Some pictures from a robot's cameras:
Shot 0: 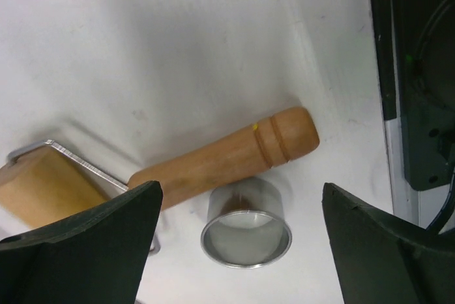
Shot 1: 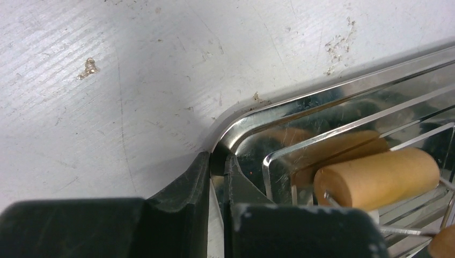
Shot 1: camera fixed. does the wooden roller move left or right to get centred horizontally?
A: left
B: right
A: left
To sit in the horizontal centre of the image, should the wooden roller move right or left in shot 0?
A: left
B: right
B: right
